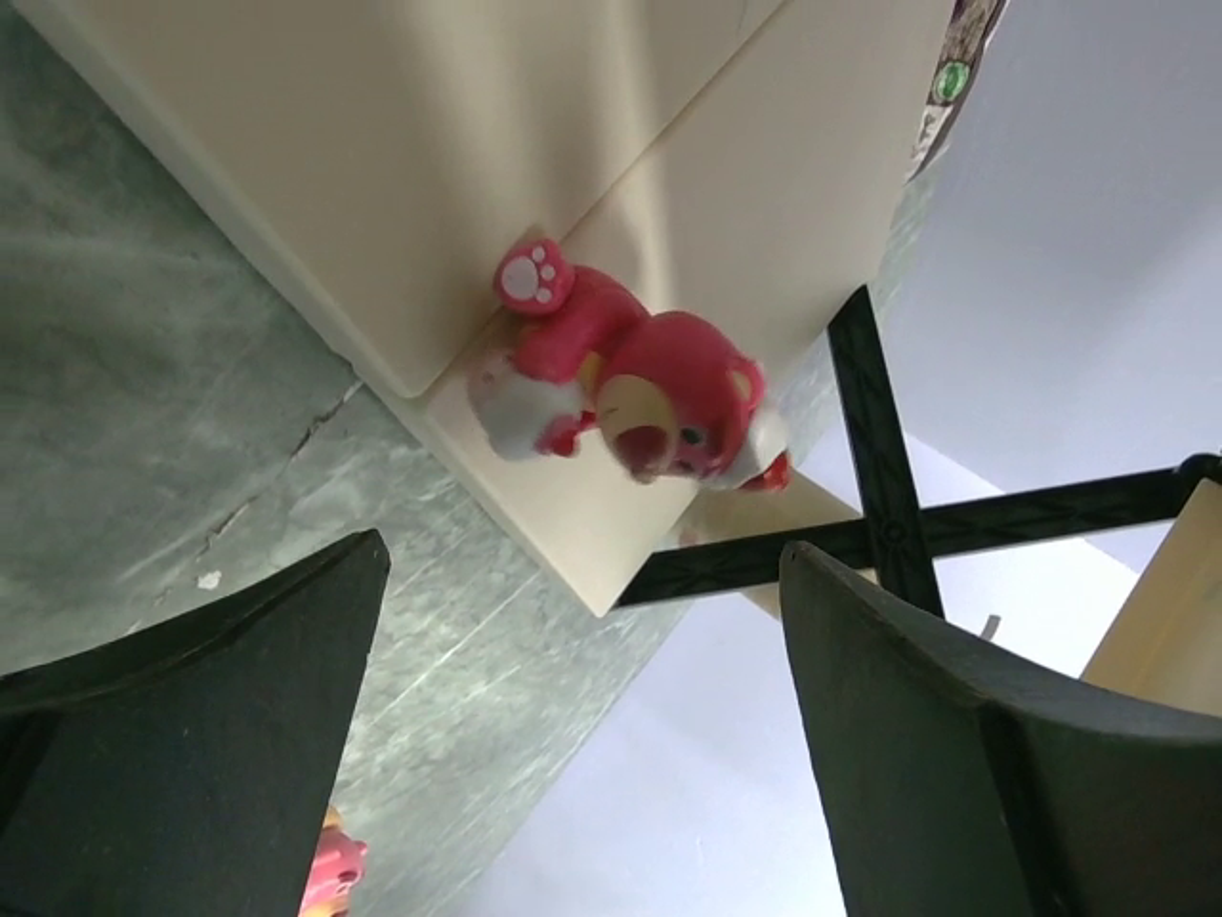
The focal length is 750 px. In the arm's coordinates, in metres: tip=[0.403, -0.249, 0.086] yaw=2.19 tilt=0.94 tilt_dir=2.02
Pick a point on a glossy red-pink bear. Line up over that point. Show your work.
Glossy red-pink bear: pixel (673, 396)
Where the gripper would land: (412, 433)
Gap right in the picture ≈ 0.028 m
Gap up in the picture ≈ 0.023 m
Picture right, in the arm's axes = (cos(yaw), sin(yaw)) = (cos(2.19), sin(2.19)) = (-0.580, 0.814)
Picture up, in the arm's axes = (-sin(yaw), cos(yaw)) = (-0.814, -0.580)
Move = gap right × picture right + gap up × picture up = 0.028 × (-0.580, 0.814) + 0.023 × (-0.814, -0.580) = (-0.035, 0.009) m
Goal = tip + move = (0.403, -0.249) + (-0.035, 0.009) = (0.368, -0.240) m
Distance to move = √((-0.035)² + 0.009²) = 0.036 m
Lined up already (within 0.02 m)? 0.036 ≥ 0.02, so no
